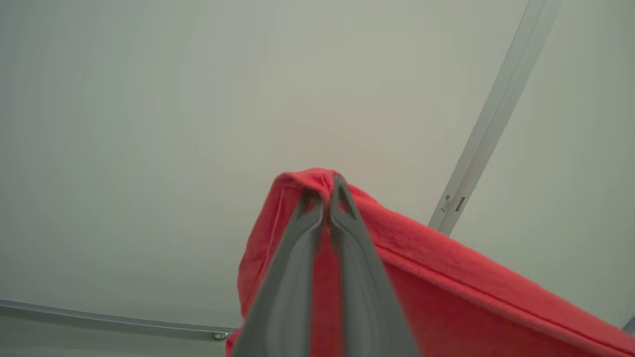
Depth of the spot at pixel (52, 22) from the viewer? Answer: 28 centimeters
